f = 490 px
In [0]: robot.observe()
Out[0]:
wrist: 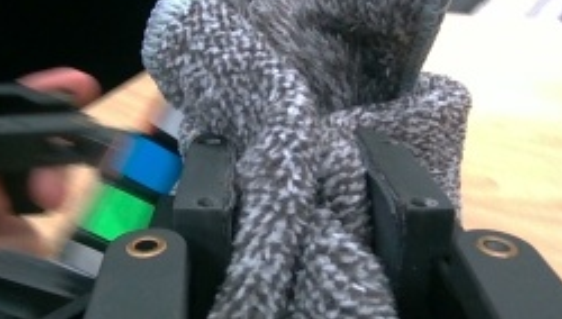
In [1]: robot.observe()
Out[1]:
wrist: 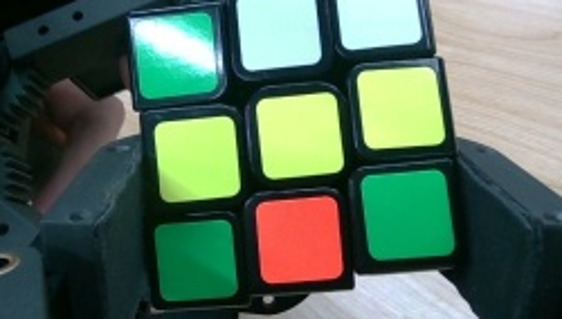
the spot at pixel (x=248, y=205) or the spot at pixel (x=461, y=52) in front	The spot at pixel (x=248, y=205).
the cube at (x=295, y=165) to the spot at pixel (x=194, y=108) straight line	2.1 cm.
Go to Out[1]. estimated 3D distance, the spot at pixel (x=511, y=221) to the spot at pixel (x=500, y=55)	23.2 cm.
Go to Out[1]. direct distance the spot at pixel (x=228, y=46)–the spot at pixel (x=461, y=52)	23.2 cm.
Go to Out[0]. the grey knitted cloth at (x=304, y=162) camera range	8.2 cm.
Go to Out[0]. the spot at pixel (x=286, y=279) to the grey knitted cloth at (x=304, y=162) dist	2.0 cm.
